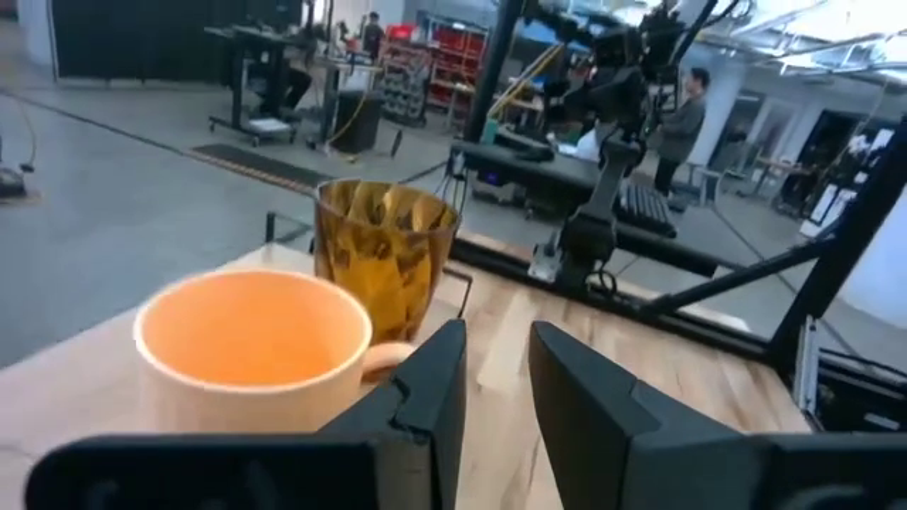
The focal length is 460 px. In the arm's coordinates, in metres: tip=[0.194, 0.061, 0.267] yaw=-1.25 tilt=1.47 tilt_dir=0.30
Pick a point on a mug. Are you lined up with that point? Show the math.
Mug: pixel (255, 347)
Where the gripper would land if it went straight down: below the image
Error right in the image ≈ -0.088 m
Error up in the image ≈ 0.085 m
Image right, in the arm's axes = (cos(yaw), sin(yaw)) = (cos(-1.25), sin(-1.25)) = (0.315, -0.949)
Image up, in the arm's axes = (-sin(yaw), cos(yaw)) = (0.949, 0.315)
Move = error right × image right + error up × image up = -0.088 × (0.315, -0.949) + 0.085 × (0.949, 0.315) = (0.053, 0.110) m
New position = tip + move = (0.194, 0.061) + (0.053, 0.110) = (0.247, 0.171) m
Length of the move = √(0.053² + 0.110²) = 0.122 m
Lined up (within 0.02 m)? 0.122 ≥ 0.02, so no
